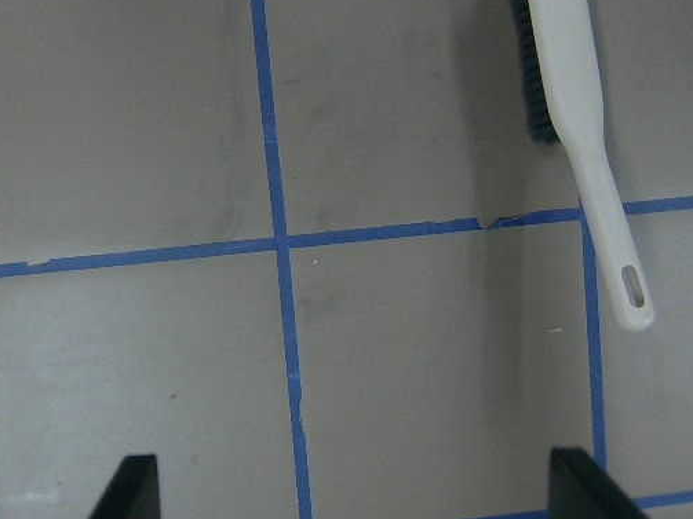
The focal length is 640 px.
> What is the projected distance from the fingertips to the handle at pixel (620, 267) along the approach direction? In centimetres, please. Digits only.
25.9
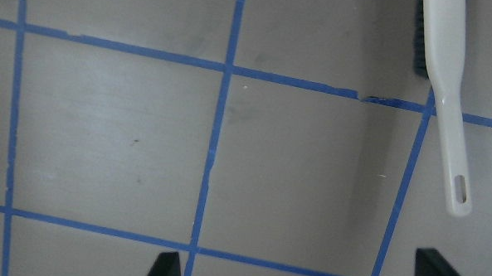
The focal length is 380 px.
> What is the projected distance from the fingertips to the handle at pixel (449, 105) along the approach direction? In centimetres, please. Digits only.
23.2
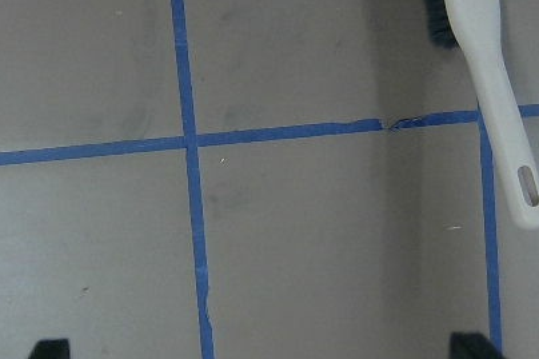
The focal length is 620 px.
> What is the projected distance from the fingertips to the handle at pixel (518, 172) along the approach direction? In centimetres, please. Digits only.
26.3
